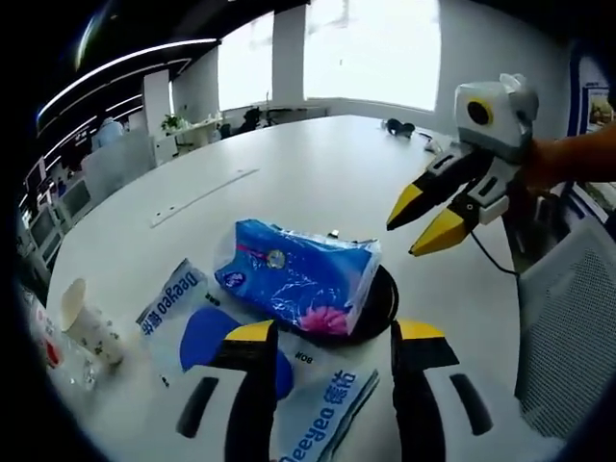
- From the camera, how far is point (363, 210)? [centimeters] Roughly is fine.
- 32 centimeters
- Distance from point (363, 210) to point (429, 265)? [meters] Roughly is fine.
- 0.14 meters
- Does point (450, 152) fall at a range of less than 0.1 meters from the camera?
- No
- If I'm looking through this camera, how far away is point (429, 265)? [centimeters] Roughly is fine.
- 23 centimeters
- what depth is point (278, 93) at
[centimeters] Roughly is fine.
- 248 centimeters
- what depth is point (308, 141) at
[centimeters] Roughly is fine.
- 71 centimeters
